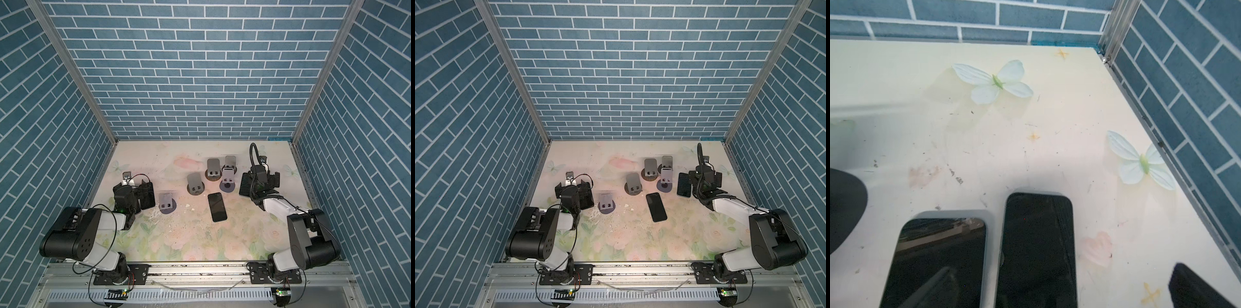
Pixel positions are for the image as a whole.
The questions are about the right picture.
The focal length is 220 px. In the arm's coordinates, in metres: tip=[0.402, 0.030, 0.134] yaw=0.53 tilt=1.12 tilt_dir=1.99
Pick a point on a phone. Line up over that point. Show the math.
Phone: at (1039, 261)
Where the gripper would land: (1026, 300)
Error right in the image ~ 0.010 m
Error up in the image ~ 0.029 m
Image right, in the arm's axes = (cos(yaw), sin(yaw)) = (cos(0.53), sin(0.53)) = (0.863, 0.506)
Image up, in the arm's axes = (-sin(yaw), cos(yaw)) = (-0.506, 0.863)
Move = error right * image right + error up * image up = 0.010 * (0.863, 0.506) + 0.029 * (-0.506, 0.863) = (-0.006, 0.030) m
New position = tip + move = (0.402, 0.030) + (-0.006, 0.030) = (0.396, 0.060) m
Distance to move = sqrt((-0.006)**2 + 0.030**2) = 0.031 m
Lined up to begin with (within 0.02 m)? 0.031 >= 0.02, so no
